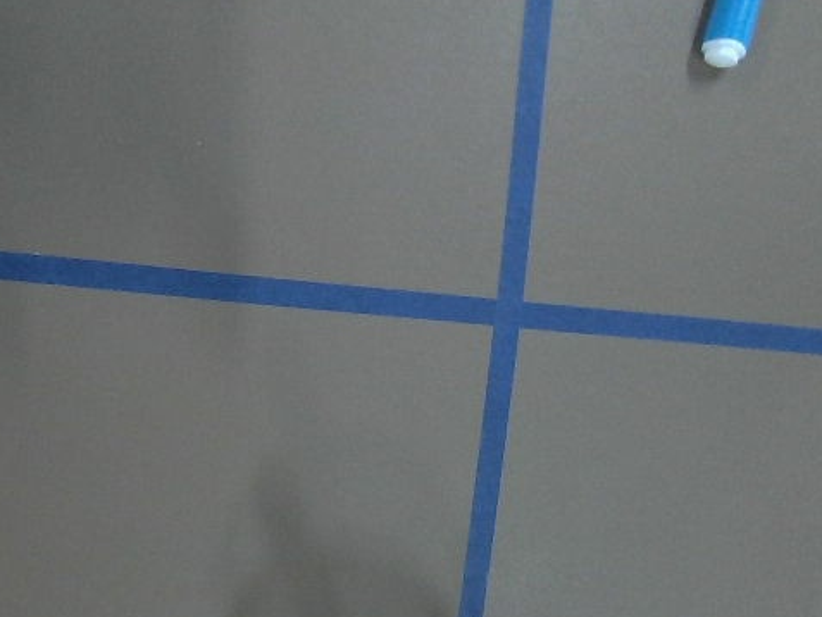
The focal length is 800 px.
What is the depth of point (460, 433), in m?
0.305
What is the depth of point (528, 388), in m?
0.305
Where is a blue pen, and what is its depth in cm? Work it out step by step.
Position in the image: (728, 31)
Endpoints: (710, 15), (755, 28)
Size in pixels = √((755 − 710)² + (28 − 15)²) = 47 px
Actual size ≈ 1.6 cm
Depth = focal length × actual size ÷ size in pixels = 800 × 1.6 ÷ 47 = 27.2 cm
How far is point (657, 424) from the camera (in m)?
0.311
